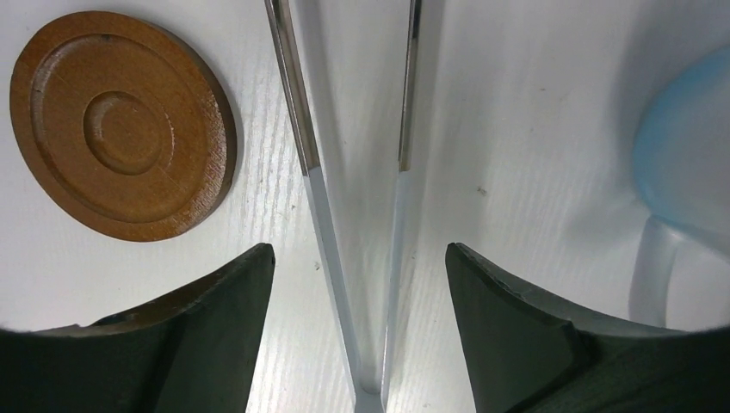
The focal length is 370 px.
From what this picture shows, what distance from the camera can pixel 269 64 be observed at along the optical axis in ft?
0.56

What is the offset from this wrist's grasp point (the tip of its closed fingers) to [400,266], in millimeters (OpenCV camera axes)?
(21, 14, 44)

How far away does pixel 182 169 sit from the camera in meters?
0.18

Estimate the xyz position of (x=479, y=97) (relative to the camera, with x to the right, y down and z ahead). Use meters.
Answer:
(0.052, -0.049, 0.165)

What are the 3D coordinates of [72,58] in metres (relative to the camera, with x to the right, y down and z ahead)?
(-0.133, -0.068, 0.169)

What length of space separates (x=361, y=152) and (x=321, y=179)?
2.4 cm

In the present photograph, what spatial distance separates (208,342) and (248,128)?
11.7cm

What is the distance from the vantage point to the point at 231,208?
7.62 inches

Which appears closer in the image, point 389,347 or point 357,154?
point 357,154

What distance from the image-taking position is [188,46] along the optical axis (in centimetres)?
16.9

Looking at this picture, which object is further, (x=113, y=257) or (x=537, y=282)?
(x=113, y=257)

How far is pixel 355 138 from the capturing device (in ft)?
0.58

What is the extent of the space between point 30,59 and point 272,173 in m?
0.12

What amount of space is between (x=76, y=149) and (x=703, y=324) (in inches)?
12.88

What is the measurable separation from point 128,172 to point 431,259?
0.525 feet

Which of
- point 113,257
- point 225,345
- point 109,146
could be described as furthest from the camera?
point 113,257

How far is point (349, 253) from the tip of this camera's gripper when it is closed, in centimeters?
4.6

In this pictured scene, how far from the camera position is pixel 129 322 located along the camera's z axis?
72mm

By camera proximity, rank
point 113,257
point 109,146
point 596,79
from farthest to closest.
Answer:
point 113,257
point 109,146
point 596,79

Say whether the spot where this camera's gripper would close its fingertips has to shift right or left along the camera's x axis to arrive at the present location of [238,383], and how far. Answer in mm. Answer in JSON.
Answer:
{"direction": "left", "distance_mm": 35}

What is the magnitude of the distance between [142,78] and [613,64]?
0.682 feet

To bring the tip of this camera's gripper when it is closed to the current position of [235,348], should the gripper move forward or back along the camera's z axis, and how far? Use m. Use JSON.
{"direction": "back", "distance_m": 0.044}

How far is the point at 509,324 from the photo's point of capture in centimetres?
8.8

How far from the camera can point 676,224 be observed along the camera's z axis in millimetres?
144

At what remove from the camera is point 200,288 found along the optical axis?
96mm

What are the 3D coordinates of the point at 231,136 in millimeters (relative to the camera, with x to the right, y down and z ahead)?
(-63, -34, 178)

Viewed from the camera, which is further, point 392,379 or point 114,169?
point 392,379
